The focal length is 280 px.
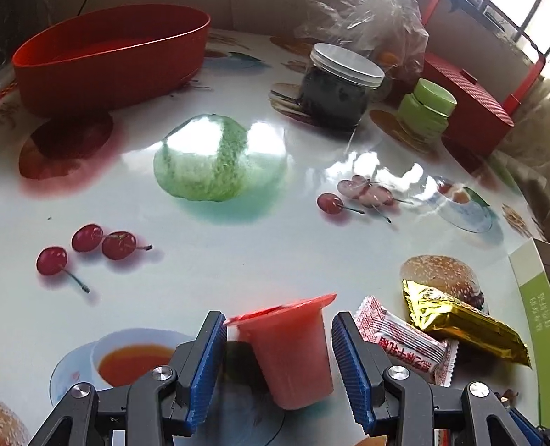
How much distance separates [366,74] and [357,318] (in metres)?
0.20

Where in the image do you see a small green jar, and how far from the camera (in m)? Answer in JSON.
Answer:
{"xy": [426, 110], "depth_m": 0.259}

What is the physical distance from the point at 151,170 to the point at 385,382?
168 millimetres

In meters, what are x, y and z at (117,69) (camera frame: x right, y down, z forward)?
(-0.118, -0.119, 0.166)

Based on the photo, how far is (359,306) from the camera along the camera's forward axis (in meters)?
0.14

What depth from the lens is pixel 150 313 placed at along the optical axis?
0.385 feet

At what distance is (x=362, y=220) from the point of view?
184mm

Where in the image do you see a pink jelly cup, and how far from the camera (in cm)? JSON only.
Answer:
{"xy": [295, 355], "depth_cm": 9.6}

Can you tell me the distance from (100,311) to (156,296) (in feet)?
0.10

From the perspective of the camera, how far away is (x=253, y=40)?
350mm

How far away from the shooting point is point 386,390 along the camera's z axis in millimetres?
68

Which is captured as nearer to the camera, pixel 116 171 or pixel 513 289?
pixel 116 171

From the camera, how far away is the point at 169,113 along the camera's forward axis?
0.668 ft

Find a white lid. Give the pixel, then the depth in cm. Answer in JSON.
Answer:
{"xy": [347, 64], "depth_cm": 21.0}

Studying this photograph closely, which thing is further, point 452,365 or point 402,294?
point 402,294

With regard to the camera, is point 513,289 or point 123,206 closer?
point 123,206

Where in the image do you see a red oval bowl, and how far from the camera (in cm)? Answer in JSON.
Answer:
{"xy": [109, 55], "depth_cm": 15.2}

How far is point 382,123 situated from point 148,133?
0.23 m

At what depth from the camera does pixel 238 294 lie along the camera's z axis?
0.13 meters

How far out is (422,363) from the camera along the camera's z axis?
0.382 feet

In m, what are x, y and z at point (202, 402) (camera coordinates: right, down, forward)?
(-0.022, 0.054, 0.071)

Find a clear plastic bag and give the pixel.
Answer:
(361, 0)
